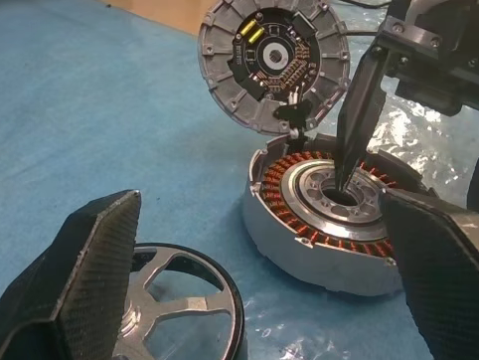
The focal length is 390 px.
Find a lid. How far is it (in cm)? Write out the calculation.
Location: (271, 40)
Endpoints: (219, 2), (331, 108)
Size in the image = sqrt((331 - 219)^2 + (108 - 2)^2) = 154 px
True size: about 9.0 cm
Depth = focal length * true size / size in the image = 390 * 9.0 / 154 = 22.8 cm
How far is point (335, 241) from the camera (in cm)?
17.1
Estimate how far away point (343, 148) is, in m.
0.20
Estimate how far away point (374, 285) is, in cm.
16.6
